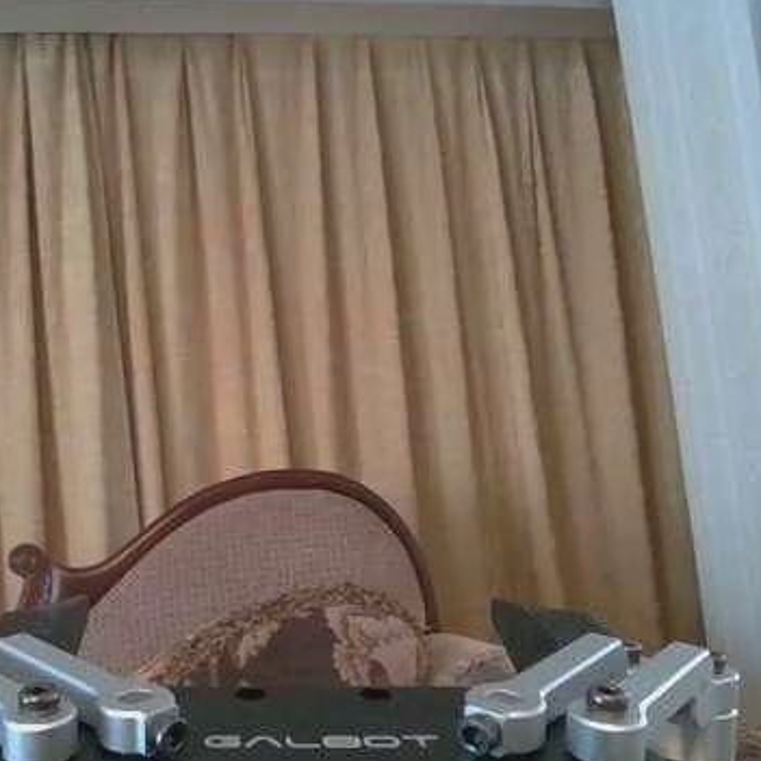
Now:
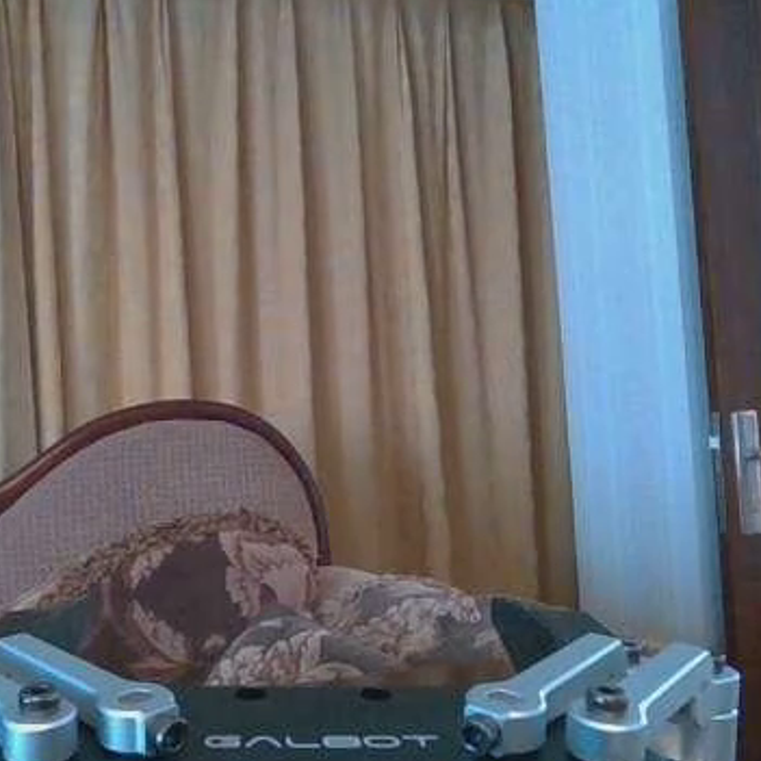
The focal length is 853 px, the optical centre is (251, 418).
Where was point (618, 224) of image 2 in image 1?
[725, 263]
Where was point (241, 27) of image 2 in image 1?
[320, 91]
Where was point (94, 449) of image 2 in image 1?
[196, 523]
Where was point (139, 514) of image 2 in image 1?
[243, 588]
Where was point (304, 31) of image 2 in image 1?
[383, 89]
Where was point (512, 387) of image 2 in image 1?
[620, 431]
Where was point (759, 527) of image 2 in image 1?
out of view
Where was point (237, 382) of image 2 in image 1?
[334, 447]
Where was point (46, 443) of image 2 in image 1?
[149, 518]
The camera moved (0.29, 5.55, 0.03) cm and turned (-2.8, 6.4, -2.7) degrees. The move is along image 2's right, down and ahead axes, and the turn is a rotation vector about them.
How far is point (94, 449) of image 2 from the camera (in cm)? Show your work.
Match in image 1: (196, 523)
Lens distortion: small
With the camera's turn undone = (196, 523) rotated by (2.8, -6.4, 2.7) degrees = (96, 477)
Parallax in y = 477 - 449 = 28 px
Pixels from centre = 477 - 418 = 59 px
Depth = (focal length * move down - pixels from centre * move ahead) / parallax = (853 * 5.55 - 59 * 0.03) / 28 = (4734.15 - 1.77) / 28 = 4732.38 / 28 = 169.0 cm
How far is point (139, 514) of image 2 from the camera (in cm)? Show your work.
Match in image 1: (243, 588)
Lens distortion: small
With the camera's turn undone = (243, 588) rotated by (2.8, -6.4, 2.7) degrees = (141, 543)
Parallax in y = 543 - 514 = 29 px
Pixels from centre = 543 - 418 = 125 px
Depth = (focal length * move down - pixels from centre * move ahead) / parallax = (853 * 5.55 - 125 * 0.03) / 29 = (4734.15 - 3.75) / 29 = 4730.4 / 29 = 163.1 cm
